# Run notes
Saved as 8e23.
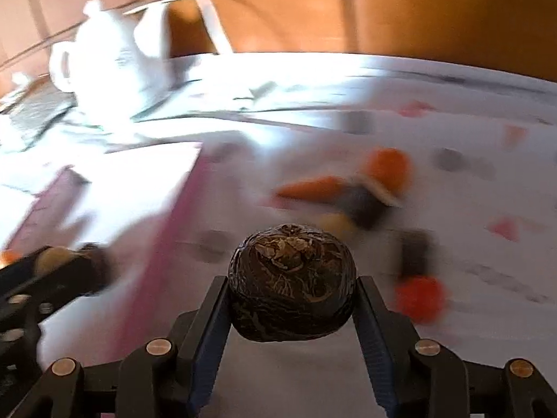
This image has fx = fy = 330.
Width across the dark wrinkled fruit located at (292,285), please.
45 millimeters.
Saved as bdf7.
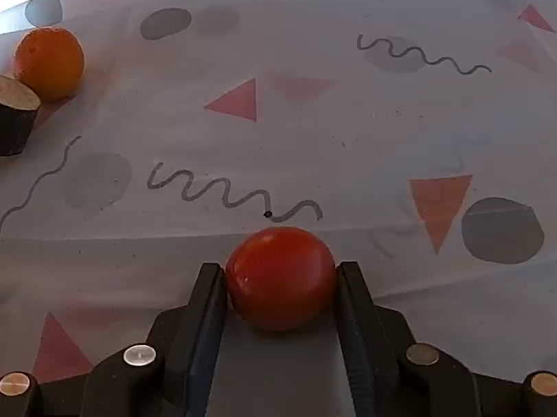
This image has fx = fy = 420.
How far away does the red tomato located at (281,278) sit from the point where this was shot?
108 millimeters.
